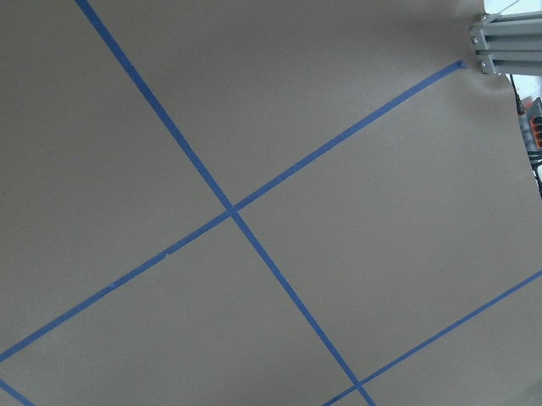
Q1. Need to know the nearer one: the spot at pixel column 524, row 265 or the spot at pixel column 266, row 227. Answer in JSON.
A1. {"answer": "spot at pixel column 266, row 227"}

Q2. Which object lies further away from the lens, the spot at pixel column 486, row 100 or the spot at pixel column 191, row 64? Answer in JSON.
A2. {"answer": "spot at pixel column 486, row 100"}

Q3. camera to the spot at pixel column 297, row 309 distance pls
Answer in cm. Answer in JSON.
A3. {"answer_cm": 59.0}

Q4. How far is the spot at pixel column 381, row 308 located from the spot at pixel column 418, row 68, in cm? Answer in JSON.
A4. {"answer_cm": 35.9}

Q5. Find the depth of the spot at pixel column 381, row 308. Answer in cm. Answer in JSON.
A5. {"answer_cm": 62.0}

